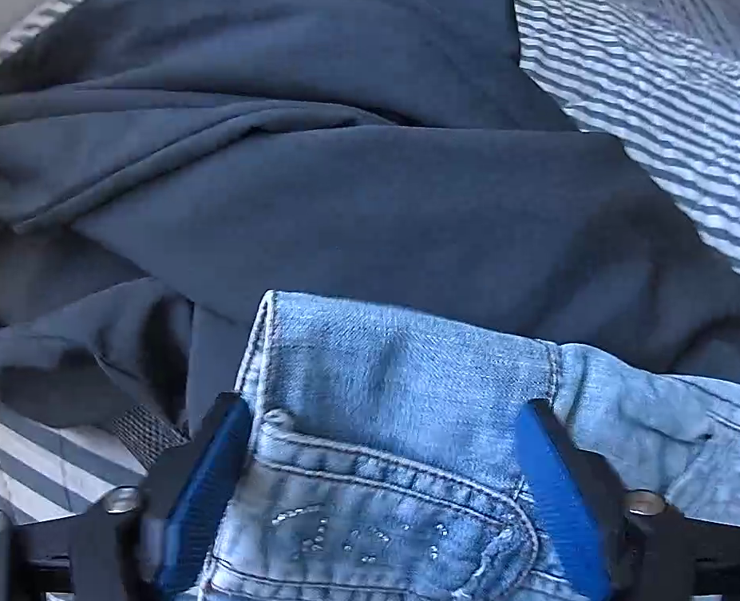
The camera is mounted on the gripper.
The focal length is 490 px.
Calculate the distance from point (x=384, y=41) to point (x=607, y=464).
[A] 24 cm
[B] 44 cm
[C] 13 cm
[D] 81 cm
C

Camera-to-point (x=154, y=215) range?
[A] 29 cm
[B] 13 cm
B

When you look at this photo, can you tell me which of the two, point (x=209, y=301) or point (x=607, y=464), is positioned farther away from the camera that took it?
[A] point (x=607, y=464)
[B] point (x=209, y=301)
B

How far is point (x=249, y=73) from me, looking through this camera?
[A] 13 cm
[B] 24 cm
A

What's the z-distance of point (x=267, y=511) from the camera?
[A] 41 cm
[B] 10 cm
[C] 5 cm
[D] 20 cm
B

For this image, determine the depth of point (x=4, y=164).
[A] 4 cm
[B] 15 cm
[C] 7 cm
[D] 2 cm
B

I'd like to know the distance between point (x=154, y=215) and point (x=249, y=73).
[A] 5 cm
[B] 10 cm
A

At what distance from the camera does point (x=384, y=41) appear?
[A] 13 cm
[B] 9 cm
A

